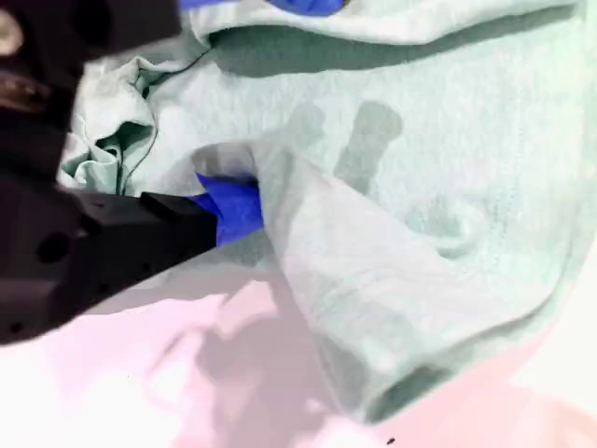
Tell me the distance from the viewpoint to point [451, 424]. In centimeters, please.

9.4 cm.

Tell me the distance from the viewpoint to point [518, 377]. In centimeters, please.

8.9 cm.

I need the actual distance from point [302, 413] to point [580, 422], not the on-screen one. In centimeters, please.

6.5 cm.

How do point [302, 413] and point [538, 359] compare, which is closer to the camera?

Point [538, 359].

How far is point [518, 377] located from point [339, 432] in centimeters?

4.7 cm.

